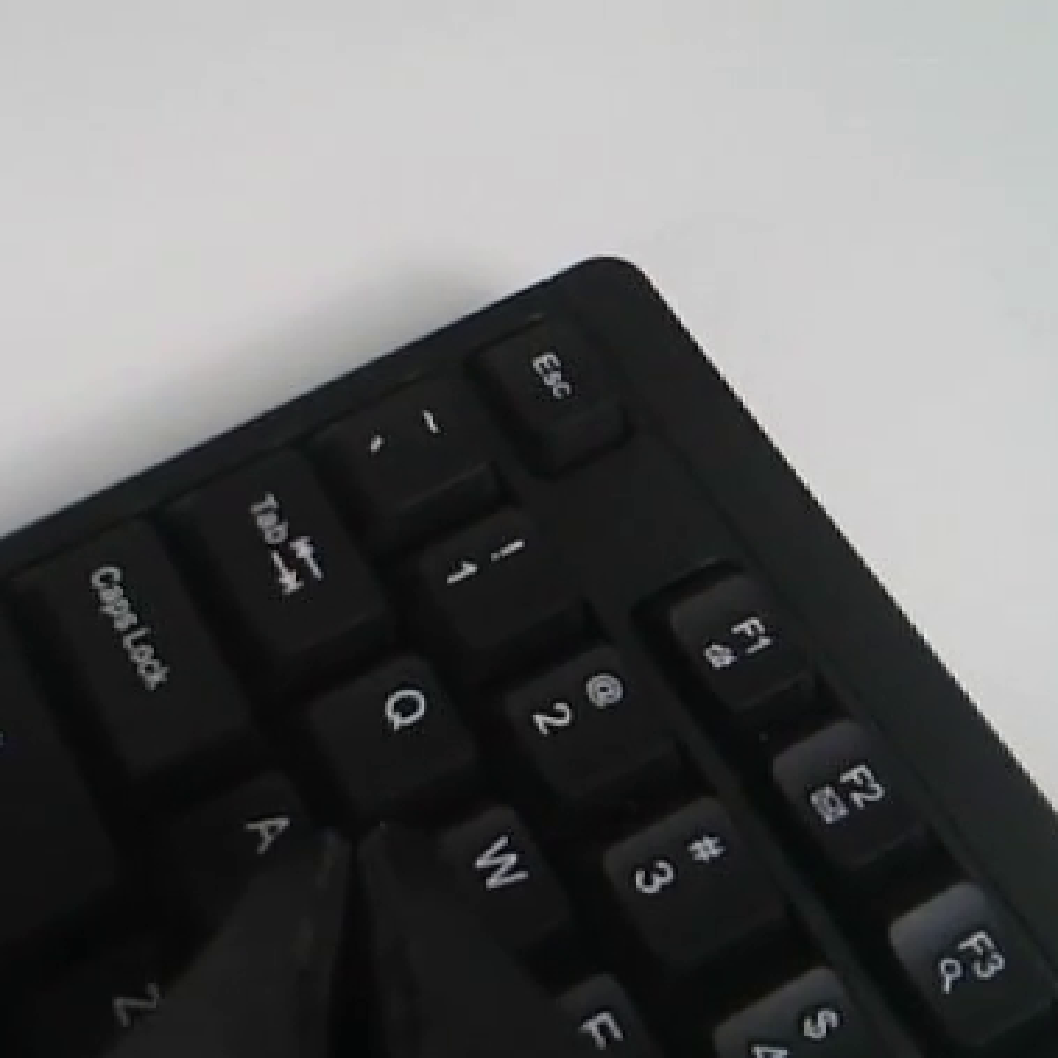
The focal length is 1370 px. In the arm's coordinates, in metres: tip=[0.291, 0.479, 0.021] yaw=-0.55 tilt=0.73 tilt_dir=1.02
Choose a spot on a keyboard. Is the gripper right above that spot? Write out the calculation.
Keyboard: pixel (127, 632)
Where the gripper would land: (339, 1032)
Offset right in the picture ≈ -0.025 m
Offset up in the picture ≈ 0.040 m
Picture right, in the arm's axes = (cos(yaw), sin(yaw)) = (cos(-0.55), sin(-0.55)) = (0.853, -0.523)
Picture up, in the arm's axes = (-sin(yaw), cos(yaw)) = (0.523, 0.853)
Move = offset right · picture right + offset up · picture up = -0.025 · (0.853, -0.523) + 0.040 · (0.523, 0.853) = (0.000, 0.047) m
Target = tip + move = (0.291, 0.479) + (0.000, 0.047) = (0.291, 0.526) m
Distance to move = √(0.000² + 0.047²) = 0.047 m
Lined up (within 0.02 m)? 0.047 ≥ 0.02, so no
